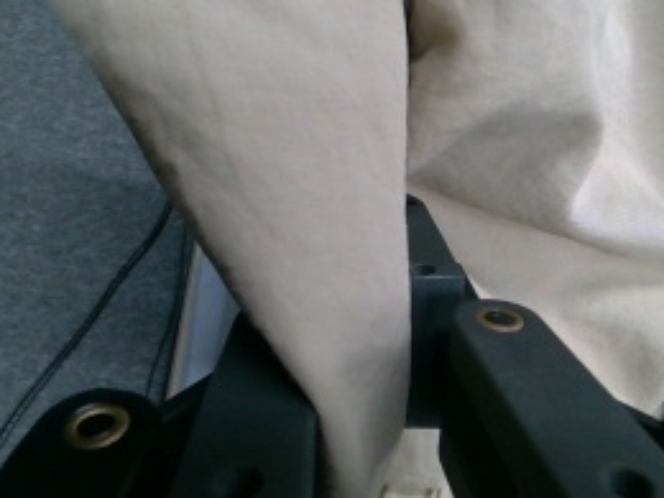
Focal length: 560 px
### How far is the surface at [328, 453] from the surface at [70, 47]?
37.5 in.

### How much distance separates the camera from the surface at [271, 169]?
2.7 in.

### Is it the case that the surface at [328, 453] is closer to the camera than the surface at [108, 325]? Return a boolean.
True

